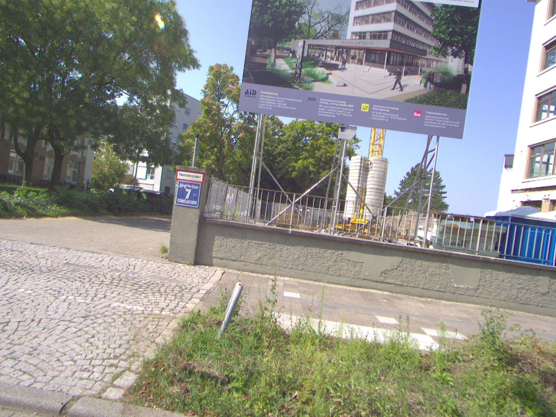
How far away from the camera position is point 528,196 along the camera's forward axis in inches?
1060

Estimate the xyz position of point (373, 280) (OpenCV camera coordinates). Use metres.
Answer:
(1.96, 1.43, 7.14)

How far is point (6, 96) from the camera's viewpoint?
12776mm

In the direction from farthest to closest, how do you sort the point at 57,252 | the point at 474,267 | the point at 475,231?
the point at 475,231, the point at 474,267, the point at 57,252

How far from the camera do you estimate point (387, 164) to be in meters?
28.7

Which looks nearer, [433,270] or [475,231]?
[433,270]

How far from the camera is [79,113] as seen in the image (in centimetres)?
1487

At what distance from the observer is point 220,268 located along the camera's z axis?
7144 mm

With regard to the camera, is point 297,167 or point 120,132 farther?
point 297,167

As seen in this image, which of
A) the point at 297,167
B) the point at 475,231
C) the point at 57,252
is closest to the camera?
the point at 57,252

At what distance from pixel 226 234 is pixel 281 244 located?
46.1 inches

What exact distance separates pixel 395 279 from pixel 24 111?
47.9 feet

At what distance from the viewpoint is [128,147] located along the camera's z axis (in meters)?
17.0

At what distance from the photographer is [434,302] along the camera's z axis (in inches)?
265

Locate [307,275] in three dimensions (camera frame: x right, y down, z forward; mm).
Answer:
(615, 1349, 7175)

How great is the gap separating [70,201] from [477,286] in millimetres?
14004

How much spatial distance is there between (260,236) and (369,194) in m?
22.7

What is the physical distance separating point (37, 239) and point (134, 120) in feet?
38.3

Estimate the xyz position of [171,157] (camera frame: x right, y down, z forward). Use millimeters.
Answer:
(-6407, -2937, 20349)

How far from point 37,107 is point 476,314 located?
16006 mm

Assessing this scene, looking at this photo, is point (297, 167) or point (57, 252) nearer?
point (57, 252)

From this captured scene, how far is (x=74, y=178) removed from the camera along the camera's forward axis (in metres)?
35.3

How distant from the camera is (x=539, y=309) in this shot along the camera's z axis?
705 centimetres
